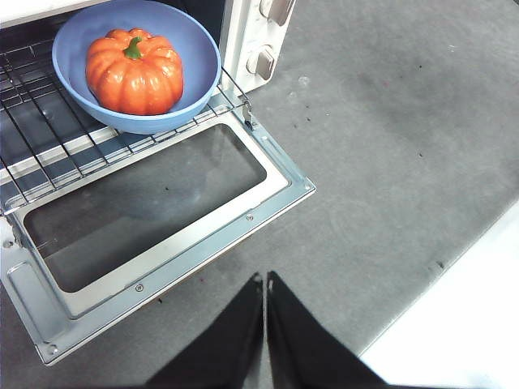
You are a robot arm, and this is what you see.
To line the gripper up with the orange pumpkin seen at (134, 66), it should move 108 millimetres left and 63 millimetres up.
The arm's lateral step to align the jaws with the rack seen at (49, 151) is 209 millimetres left.
In the end effector frame, the vertical misalignment between the approach axis and the blue bowl seen at (191, 40) is 86 millimetres up.
For alignment with the blue bowl seen at (191, 40), the direction of travel is left.
